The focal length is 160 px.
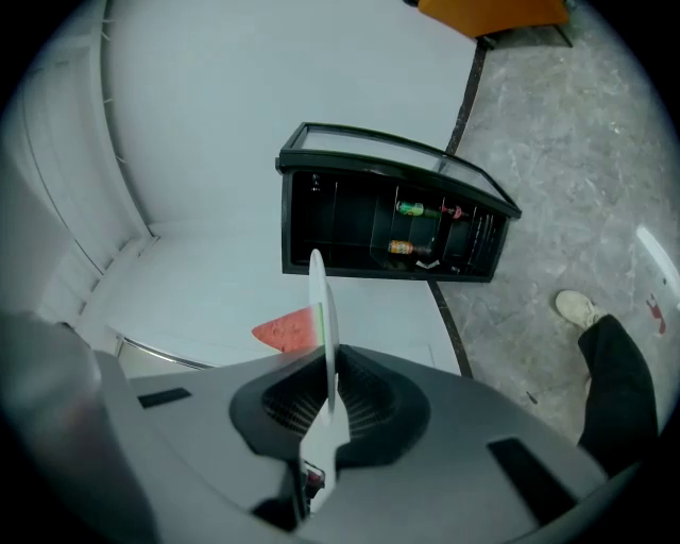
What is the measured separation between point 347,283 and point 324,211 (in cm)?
51.4

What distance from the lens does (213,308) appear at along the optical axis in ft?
2.708

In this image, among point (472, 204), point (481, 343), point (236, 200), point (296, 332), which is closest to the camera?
point (296, 332)

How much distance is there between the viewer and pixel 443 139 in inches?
32.32

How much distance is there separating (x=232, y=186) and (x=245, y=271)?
26.09 inches

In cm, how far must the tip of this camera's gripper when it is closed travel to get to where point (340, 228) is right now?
75.1

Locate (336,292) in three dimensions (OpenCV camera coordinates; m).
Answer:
(-0.027, 0.149, 1.027)

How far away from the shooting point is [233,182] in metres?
0.982

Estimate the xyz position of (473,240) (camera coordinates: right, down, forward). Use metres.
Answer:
(0.732, -0.160, 0.729)

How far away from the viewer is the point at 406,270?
0.626 m

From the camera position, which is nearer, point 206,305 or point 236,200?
point 206,305

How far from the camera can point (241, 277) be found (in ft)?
3.275

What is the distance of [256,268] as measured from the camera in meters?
1.067

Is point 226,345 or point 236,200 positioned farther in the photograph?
point 236,200

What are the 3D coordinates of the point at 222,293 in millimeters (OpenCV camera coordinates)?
(-764, 156, 900)

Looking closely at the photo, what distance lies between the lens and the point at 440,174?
0.428m

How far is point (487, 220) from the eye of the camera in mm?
615

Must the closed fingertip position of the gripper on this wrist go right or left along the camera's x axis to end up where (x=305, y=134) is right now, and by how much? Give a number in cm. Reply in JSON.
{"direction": "left", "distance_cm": 13.7}

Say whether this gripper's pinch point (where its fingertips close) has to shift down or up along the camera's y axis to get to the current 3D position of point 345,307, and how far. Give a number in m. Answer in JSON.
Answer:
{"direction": "down", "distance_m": 0.178}

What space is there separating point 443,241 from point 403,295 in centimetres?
46.4

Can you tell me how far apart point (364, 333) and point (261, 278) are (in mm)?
747

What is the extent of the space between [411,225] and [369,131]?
49.4cm

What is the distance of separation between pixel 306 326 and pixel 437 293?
1.242 m

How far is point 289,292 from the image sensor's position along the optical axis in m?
0.984

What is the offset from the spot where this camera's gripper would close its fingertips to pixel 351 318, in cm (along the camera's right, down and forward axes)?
(7.0, 23.3, 81.6)

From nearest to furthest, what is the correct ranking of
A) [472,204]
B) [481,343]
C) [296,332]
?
[296,332], [472,204], [481,343]

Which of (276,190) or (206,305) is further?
(276,190)
